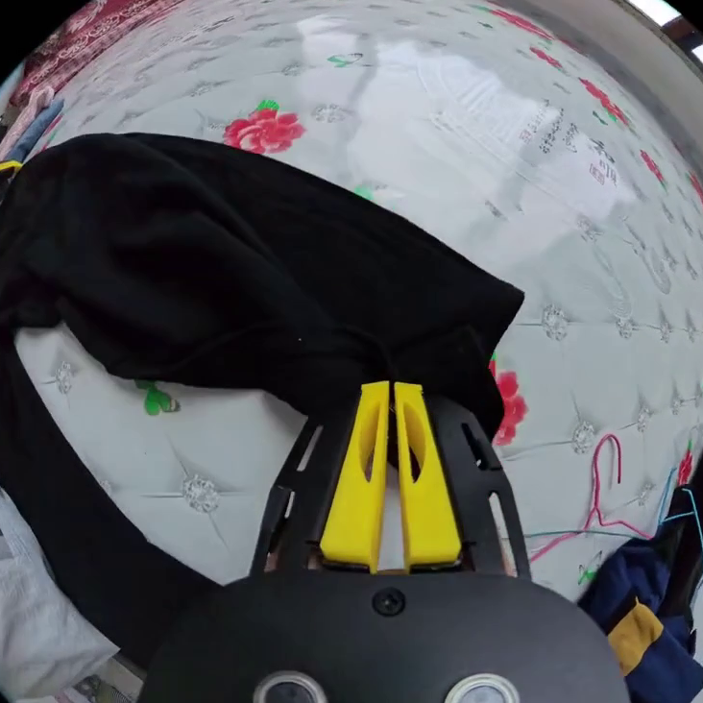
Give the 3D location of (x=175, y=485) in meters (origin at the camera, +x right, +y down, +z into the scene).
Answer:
(-0.168, 0.116, 0.202)

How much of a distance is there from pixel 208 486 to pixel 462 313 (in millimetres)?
264

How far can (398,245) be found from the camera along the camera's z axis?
0.217 meters

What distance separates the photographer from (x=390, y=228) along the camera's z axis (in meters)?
0.217

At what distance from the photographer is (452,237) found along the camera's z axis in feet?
0.741

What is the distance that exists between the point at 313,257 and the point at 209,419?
0.159 m

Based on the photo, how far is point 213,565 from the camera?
194mm

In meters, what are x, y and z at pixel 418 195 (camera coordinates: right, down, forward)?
(0.059, -0.148, 0.230)

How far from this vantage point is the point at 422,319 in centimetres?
20.8

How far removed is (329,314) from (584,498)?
339mm

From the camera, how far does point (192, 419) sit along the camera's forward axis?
0.209 meters

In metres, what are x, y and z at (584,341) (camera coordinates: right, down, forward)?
(0.243, -0.020, 0.221)

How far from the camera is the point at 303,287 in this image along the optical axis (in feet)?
0.701

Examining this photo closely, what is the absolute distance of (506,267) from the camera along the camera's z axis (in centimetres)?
22.5

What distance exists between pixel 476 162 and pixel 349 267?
193 mm

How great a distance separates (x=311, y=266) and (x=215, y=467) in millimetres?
187

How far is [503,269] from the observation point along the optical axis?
0.224 metres

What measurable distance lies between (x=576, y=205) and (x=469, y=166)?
0.152m
